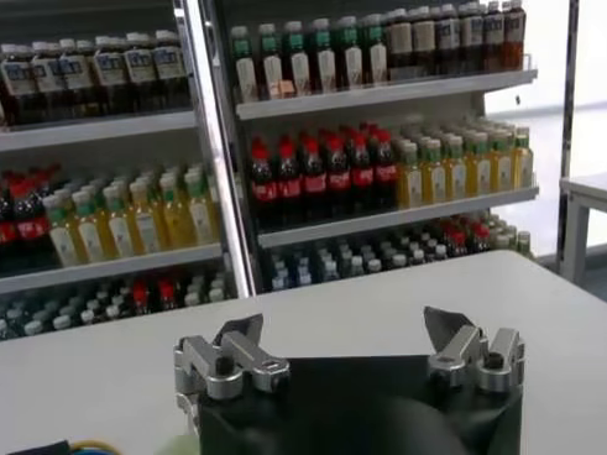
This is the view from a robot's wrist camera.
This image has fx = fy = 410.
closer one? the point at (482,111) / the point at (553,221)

The point at (482,111)

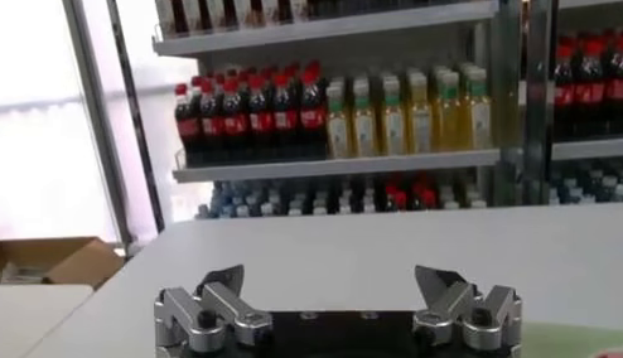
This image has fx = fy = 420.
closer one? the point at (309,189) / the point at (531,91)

The point at (531,91)

